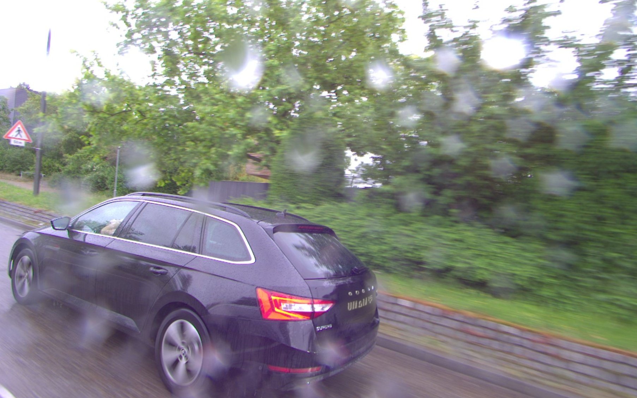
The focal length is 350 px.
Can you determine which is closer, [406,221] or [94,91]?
[406,221]

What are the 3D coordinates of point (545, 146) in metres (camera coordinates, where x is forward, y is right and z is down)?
(5.89, 3.82, -0.85)

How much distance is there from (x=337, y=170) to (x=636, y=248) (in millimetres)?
6043

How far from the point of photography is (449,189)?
24.6 feet

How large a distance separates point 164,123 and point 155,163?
14.9 feet

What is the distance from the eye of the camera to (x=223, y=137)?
10.9 meters

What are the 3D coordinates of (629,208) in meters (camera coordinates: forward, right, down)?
(5.06, 4.52, 0.13)

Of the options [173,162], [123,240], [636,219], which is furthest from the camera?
[173,162]

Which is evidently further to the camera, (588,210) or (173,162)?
(173,162)

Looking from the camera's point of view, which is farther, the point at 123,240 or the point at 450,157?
the point at 450,157

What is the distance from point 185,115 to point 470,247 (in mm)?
10690

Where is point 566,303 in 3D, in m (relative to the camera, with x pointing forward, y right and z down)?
(5.19, 3.74, 1.51)

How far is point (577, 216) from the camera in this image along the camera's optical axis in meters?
5.30

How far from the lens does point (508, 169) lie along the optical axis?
643cm

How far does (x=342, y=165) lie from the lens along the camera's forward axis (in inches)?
367

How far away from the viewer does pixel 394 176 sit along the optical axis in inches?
310

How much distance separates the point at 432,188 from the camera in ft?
23.6

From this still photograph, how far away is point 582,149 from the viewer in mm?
5274

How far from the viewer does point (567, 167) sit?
546cm

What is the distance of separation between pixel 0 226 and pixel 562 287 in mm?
13284

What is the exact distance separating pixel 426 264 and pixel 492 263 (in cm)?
120

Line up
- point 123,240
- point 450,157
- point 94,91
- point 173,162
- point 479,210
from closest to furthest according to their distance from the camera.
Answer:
point 123,240 < point 450,157 < point 479,210 < point 94,91 < point 173,162

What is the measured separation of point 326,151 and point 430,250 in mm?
3985
